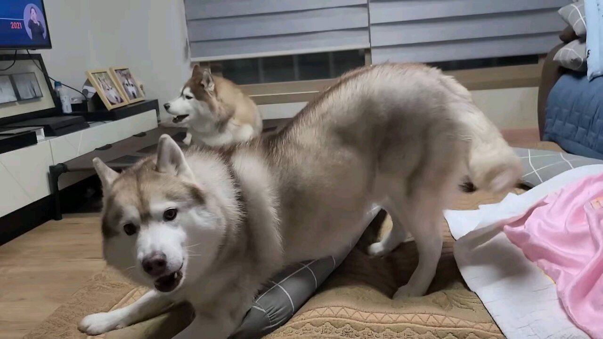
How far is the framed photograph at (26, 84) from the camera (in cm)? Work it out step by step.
Opposite edges: (22, 73), (30, 99)
Actual span ≈ 18.6 cm
Span in pixels = √((30 - 22)² + (99 - 73)²) = 27 px
Focal length ≈ 490 px
Distance from the camera = focal length · actual span / span in pixels = 490 · 18.6 / 27 = 337.6 cm
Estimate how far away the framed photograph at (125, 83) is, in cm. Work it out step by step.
Opposite edges: (117, 67), (137, 101)
Actual span ≈ 32.9 cm
Span in pixels = √((137 - 117)² + (101 - 67)²) = 39 px
Distance from the camera = focal length · actual span / span in pixels = 490 · 32.9 / 39 = 413.4 cm
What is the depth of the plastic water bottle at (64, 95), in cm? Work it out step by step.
Opposite edges: (57, 81), (69, 113)
Actual span ≈ 25.1 cm
Span in pixels = √((69 - 57)² + (113 - 81)²) = 34 px
Distance from the camera = focal length · actual span / span in pixels = 490 · 25.1 / 34 = 361.7 cm
